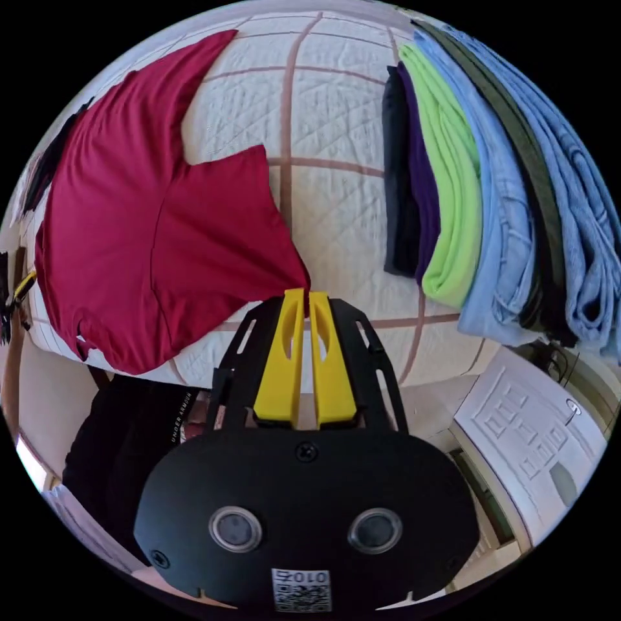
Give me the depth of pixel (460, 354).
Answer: 29.5 centimeters.
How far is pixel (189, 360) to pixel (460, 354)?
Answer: 51.7 centimeters.
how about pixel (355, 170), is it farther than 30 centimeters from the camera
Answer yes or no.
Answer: No.
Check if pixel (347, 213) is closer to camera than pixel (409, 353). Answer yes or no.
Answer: Yes.
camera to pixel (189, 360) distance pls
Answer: 25.5 centimeters.
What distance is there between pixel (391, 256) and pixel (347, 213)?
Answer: 7.8 centimeters.
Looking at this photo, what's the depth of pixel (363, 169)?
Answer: 18.6 centimeters.
